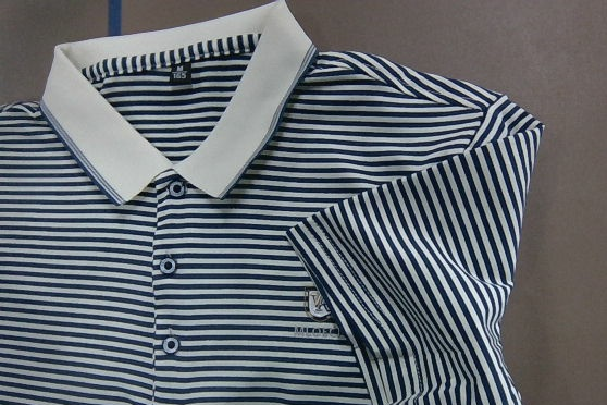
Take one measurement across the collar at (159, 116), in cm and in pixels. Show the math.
Actual size ≈ 15.8 cm
Opposite edges: (60, 137), (290, 90)
Size in pixels = √((290 − 60)² + (137 − 90)²) = 235 px
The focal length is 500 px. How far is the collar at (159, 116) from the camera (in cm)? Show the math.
Depth = focal length × actual size ÷ size in pixels = 500 × 15.8 ÷ 235 = 33.6 cm
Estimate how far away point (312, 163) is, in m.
0.315
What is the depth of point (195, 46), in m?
0.329
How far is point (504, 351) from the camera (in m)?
0.292
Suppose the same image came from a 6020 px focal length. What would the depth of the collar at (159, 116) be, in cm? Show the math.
Depth = focal length × actual size ÷ size in pixels = 6020 × 15.8 ÷ 235 = 404.7 cm
